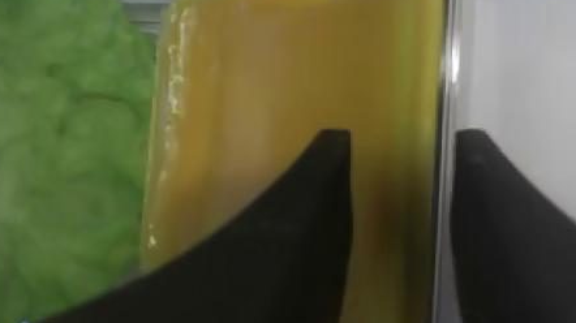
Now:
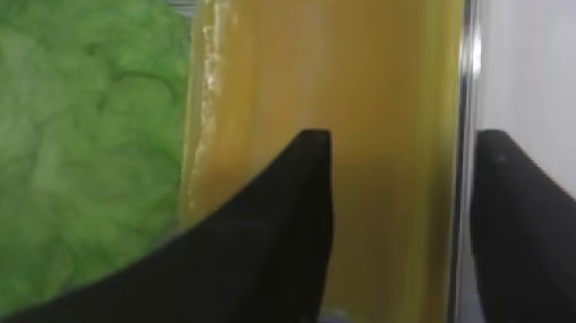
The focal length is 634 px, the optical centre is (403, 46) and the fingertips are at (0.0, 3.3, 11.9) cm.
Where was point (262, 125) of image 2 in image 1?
[227, 150]
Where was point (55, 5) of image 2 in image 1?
[14, 24]
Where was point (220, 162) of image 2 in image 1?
[183, 191]
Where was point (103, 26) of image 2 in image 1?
[64, 46]
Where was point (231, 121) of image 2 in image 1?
[194, 147]
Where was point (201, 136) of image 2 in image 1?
[163, 163]
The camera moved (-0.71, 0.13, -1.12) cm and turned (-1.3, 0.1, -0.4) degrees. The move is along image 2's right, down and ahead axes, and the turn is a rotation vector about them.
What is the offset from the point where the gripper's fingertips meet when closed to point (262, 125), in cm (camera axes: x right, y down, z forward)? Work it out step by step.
In image 1: (227, 150)
Lens distortion: small
With the camera's turn undone = (227, 150) rotated by (1.3, -0.1, 0.4) degrees = (226, 134)
Parallax in x = 226 − 262 = -36 px
Pixels from centre = 226 − 403 = -177 px
Depth = (focal length × move right − pixels from centre × move ahead) / parallax = (634 × (-0.71) − (-177) × (-1.12)) / (-36) = (-450.14 − 198.24) / (-36) = -648.38 / (-36) = 18.0 cm
Right of the camera = (x − centre x) × depth / focal length = (262 − 403) × 18.0 / 634 = -4.0 cm
Down from the camera = (y − centre y) × depth / focal length = (125 − 46) × 18.0 / 634 = 2.2 cm
From the fingertips = (right, down, depth) − fingertips = (-4.0, 2.2, 18.0) − (0.0, 3.3, 11.9) = (-4.0, -1.1, 6.1) cm
Between the fingers? no
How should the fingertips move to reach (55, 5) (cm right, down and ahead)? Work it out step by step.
In image 1: (14, 24)
Lens distortion: small
With the camera's turn undone = (14, 24) rotated by (1.3, -0.1, 0.4) degrees = (12, 7)
Parallax in x = 12 − 55 = -43 px
Pixels from centre = 12 − 403 = -391 px
Depth = (focal length × move right − pixels from centre × move ahead) / parallax = (634 × (-0.71) − (-391) × (-1.12)) / (-43) = (-450.14 − 437.92) / (-43) = -888.06 / (-43) = 20.7 cm
Right of the camera ≈ -11.2 cm
Down from the camera ≈ -1.3 cm
From the fingertips = (right, down, depth) − fingertips = (-11.2, -1.3, 20.7) − (0.0, 3.3, 11.9) = (-11.2, -4.6, 8.8) cm
Between the fingers? no
